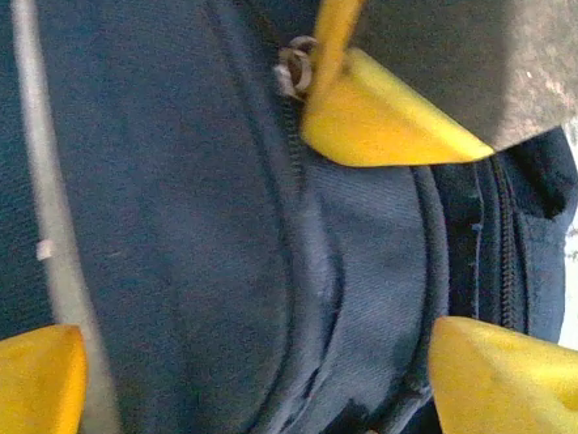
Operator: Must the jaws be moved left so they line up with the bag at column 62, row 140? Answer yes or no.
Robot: yes
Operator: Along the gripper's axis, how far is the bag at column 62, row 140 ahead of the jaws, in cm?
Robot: 4.8 centimetres
